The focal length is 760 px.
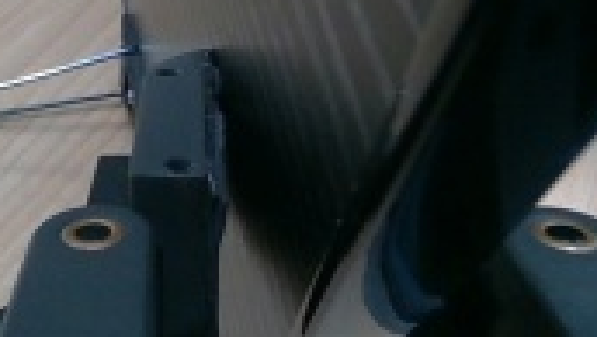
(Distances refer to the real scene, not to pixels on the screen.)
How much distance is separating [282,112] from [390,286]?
2.3cm

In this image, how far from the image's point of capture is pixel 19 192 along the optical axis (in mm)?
248

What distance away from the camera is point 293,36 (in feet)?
0.260

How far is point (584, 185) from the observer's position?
0.391m

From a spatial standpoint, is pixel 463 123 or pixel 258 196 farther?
pixel 258 196

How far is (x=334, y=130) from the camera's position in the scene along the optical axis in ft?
0.231

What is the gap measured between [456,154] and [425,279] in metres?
0.019

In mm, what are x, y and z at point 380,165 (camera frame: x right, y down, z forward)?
(6, 0, 62)

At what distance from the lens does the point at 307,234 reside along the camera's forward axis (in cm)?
8.0

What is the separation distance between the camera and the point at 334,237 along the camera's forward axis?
0.239 feet

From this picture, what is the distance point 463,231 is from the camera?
0.221ft

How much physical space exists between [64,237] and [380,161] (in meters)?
0.034

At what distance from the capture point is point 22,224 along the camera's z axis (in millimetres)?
243

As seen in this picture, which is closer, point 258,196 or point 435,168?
point 435,168

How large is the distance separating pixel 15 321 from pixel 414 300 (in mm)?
38

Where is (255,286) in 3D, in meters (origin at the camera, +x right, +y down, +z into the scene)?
(-0.006, 0.016, 0.107)

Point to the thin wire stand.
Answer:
[36,92]

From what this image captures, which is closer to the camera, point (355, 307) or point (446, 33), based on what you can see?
point (446, 33)
